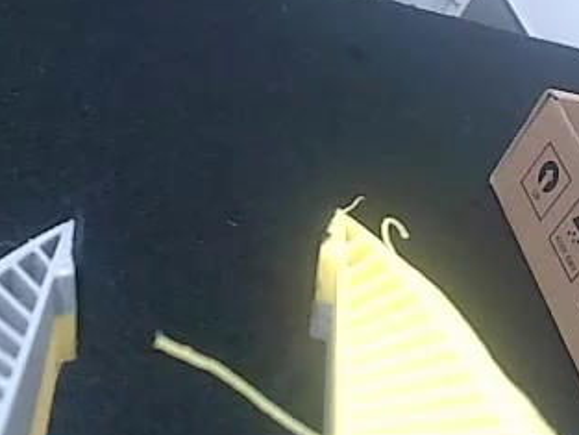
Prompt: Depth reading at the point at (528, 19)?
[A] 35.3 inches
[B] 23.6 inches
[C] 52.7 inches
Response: C

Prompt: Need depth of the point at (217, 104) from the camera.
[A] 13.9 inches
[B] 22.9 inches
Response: A

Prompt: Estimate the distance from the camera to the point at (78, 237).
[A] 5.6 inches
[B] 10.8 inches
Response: B

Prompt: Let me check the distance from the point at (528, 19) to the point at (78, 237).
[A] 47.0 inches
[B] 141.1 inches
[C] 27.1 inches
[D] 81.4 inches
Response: A

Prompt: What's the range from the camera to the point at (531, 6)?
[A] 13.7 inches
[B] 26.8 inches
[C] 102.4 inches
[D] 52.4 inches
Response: D

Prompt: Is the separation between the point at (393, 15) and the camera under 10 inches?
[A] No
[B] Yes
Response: A

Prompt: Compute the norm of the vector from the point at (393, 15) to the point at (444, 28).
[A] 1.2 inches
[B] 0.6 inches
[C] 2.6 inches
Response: A

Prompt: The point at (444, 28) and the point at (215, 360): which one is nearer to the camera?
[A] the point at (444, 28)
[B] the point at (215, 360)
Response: B

